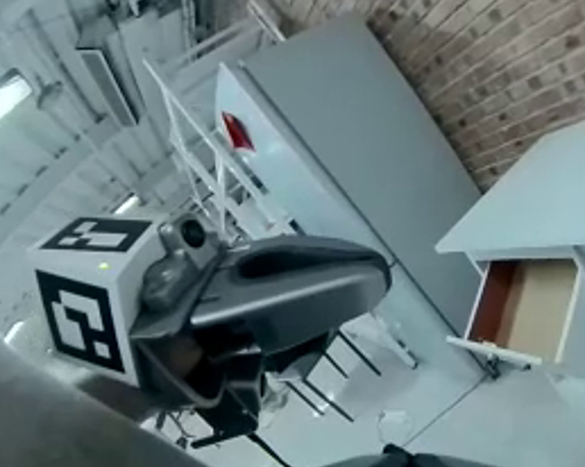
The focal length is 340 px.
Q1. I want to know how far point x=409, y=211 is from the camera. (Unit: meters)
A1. Looks like 1.183 m.

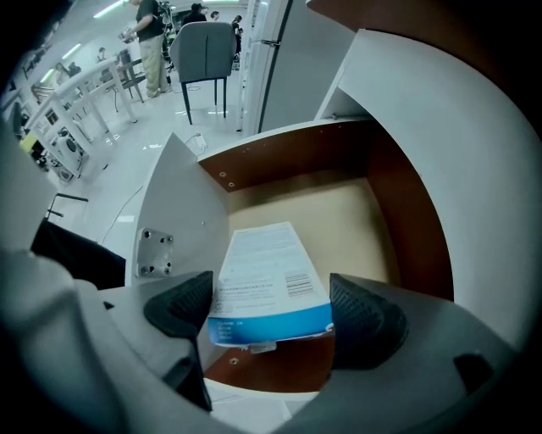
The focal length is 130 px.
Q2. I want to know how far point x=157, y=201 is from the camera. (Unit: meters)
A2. Looks like 0.107 m.

